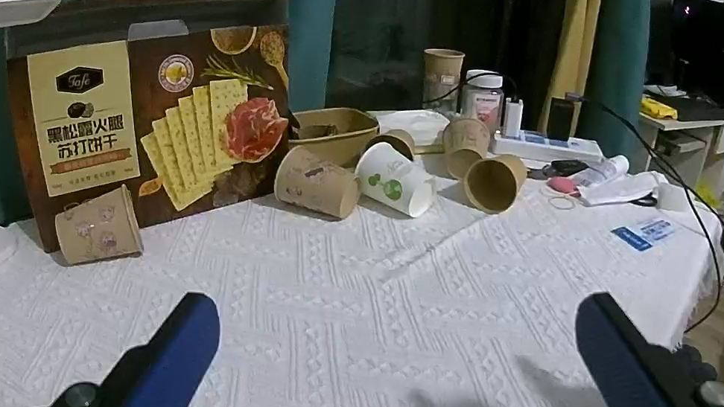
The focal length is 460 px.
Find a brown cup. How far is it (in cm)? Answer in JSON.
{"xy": [311, 182], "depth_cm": 52.3}
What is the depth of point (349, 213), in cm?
55.2
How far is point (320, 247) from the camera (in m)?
0.484
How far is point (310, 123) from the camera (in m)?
0.719
